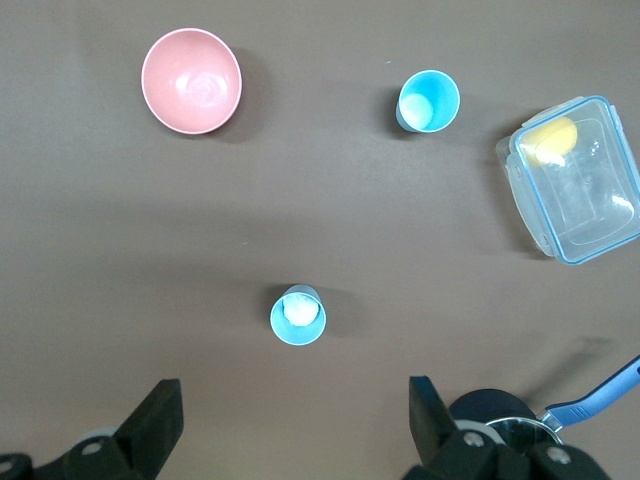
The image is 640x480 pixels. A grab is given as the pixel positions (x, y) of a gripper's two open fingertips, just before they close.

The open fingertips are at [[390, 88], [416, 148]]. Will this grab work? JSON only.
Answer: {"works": false, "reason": "blocked"}

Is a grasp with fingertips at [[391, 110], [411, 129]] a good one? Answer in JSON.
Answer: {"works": false, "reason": "finger_hits_object"}

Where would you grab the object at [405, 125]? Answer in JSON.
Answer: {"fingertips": [[393, 126], [411, 114]]}

